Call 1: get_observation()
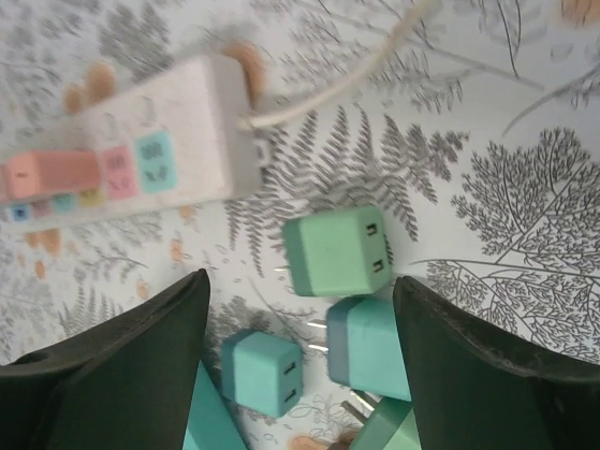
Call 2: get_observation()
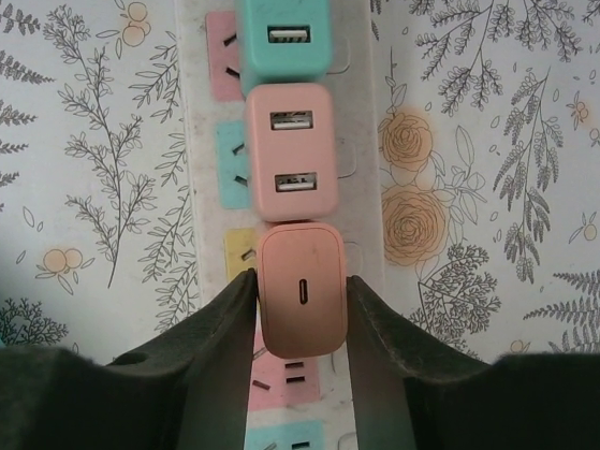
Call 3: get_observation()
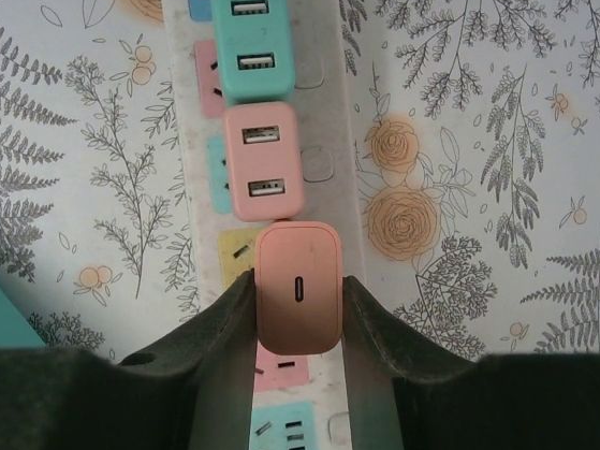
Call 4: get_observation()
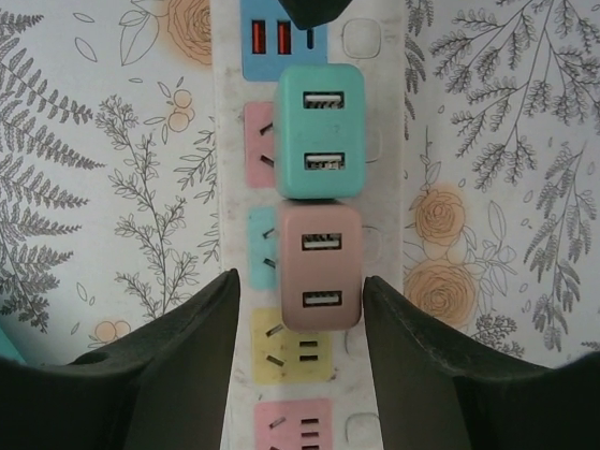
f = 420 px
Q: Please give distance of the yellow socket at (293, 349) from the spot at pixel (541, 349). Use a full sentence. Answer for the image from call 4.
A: The distance of the yellow socket at (293, 349) from the spot at pixel (541, 349) is about 14.1 cm.
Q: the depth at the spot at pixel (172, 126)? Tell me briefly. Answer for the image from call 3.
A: The spot at pixel (172, 126) sits 21.5 cm from the camera.
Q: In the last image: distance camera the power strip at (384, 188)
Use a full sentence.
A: The power strip at (384, 188) lies at roughly 17.6 cm from the camera.
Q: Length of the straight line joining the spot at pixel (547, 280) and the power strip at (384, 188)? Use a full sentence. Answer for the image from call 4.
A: The 3D distance between the spot at pixel (547, 280) and the power strip at (384, 188) comes to 11.5 cm.
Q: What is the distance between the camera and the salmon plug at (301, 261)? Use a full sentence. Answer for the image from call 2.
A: From where the picture was taken, the salmon plug at (301, 261) is about 13.0 cm away.
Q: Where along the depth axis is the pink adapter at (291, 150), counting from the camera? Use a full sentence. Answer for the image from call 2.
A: From where the picture was taken, the pink adapter at (291, 150) is about 12.4 cm away.
